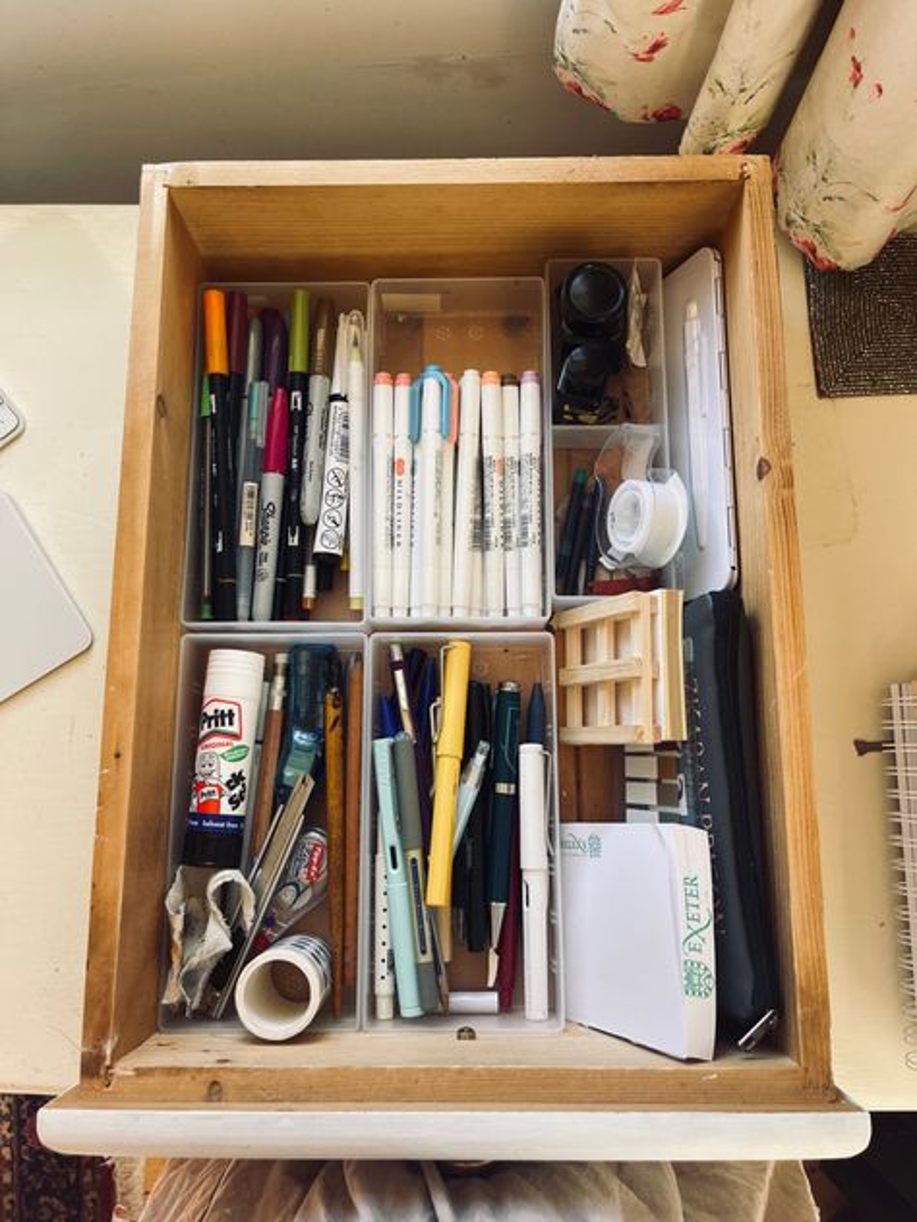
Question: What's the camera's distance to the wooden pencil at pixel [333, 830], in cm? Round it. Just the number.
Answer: 64

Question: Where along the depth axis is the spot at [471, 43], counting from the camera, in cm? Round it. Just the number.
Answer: 72

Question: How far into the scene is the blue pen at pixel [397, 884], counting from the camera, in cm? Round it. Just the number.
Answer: 62

